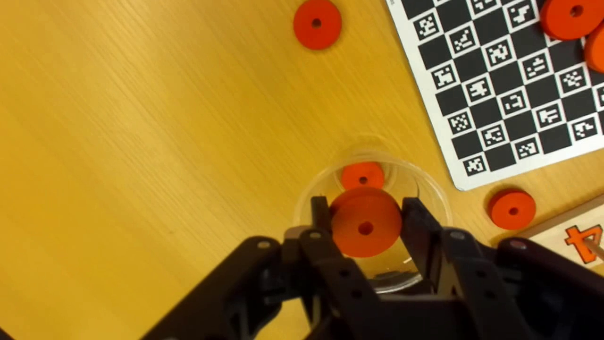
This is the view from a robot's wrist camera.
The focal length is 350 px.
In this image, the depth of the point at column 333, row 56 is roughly 28.0 centimetres.
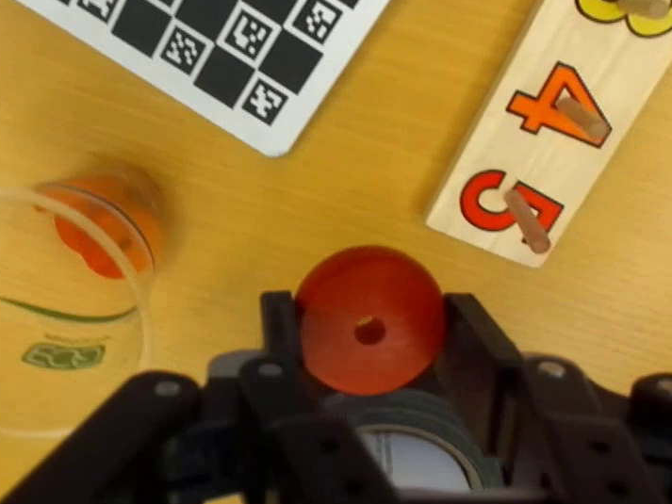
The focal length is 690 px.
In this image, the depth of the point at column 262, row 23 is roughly 27.3 centimetres.
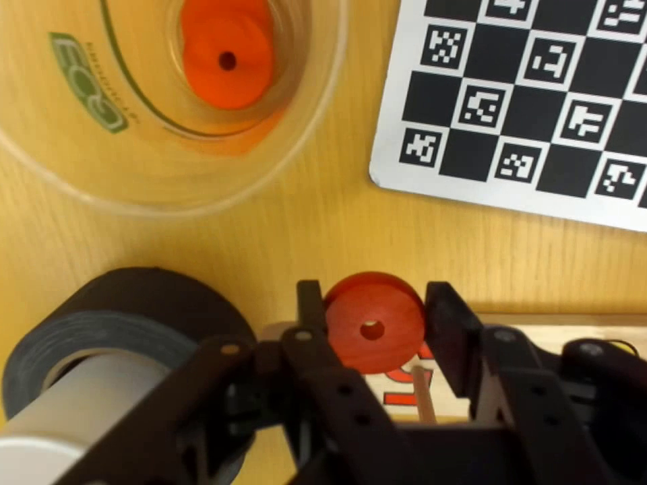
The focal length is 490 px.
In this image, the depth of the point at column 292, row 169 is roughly 22.8 centimetres.
